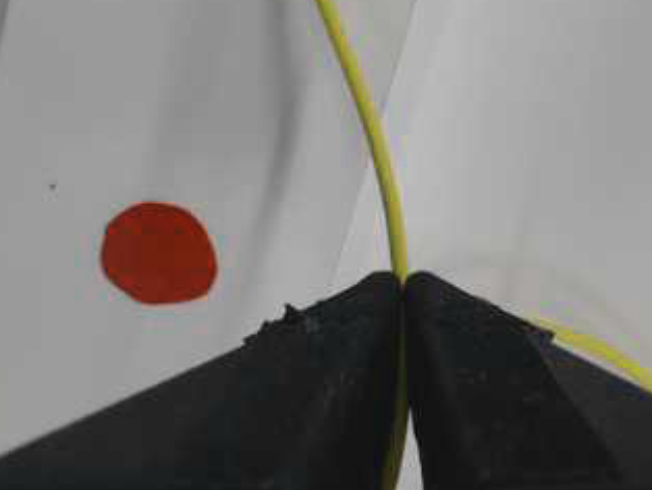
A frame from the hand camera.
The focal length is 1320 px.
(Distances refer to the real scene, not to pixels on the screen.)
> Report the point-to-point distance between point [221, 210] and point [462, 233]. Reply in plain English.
From point [221, 210] to point [462, 233] it is 4.0 cm.
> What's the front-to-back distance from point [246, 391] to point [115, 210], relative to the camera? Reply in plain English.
Point [115, 210] is more remote from the camera than point [246, 391] by 8.9 cm.
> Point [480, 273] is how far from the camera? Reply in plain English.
Relative to the camera, point [480, 273] sits at a depth of 20.9 cm.
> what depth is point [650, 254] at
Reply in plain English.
Looking through the camera, point [650, 254] is about 20.9 cm away.
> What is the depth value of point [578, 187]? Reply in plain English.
Looking through the camera, point [578, 187] is about 20.6 cm away.
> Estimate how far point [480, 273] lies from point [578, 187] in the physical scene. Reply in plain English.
The actual distance between point [578, 187] and point [480, 273] is close to 2.0 cm.
